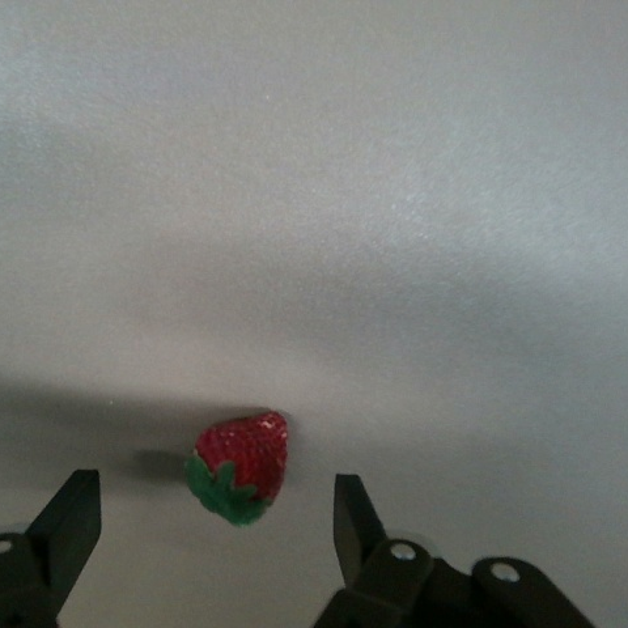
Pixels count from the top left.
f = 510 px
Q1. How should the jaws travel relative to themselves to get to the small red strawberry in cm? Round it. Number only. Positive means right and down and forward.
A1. [1, -2, -1]

